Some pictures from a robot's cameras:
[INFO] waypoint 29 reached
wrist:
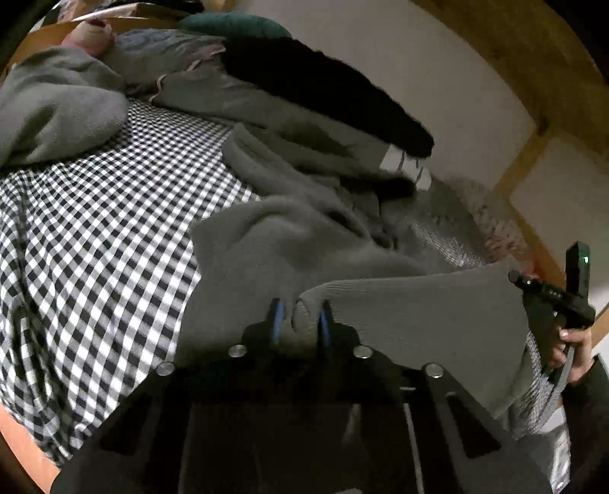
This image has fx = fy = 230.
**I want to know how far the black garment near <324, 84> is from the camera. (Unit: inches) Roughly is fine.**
15 inches

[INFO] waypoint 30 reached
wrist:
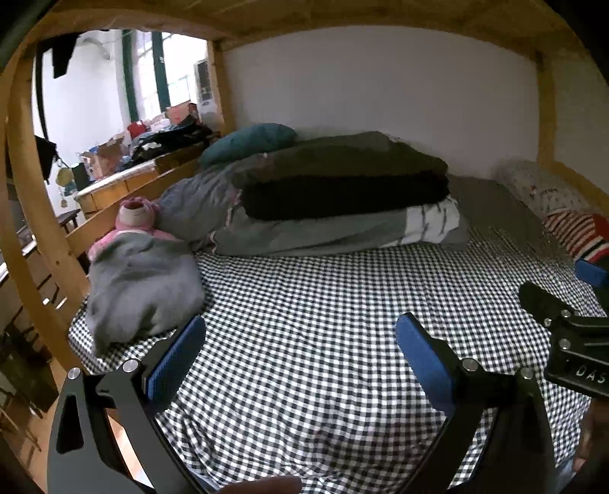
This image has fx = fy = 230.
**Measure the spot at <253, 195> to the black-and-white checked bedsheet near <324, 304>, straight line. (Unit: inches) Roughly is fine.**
15 inches

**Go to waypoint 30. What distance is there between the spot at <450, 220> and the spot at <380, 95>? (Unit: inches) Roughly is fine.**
35 inches

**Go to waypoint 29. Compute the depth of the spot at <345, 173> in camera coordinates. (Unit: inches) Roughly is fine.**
13 inches

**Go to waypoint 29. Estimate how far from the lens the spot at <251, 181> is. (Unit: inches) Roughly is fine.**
11 inches

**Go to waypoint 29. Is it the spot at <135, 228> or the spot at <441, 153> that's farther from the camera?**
the spot at <441, 153>

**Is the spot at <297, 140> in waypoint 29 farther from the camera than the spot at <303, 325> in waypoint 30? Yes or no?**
no

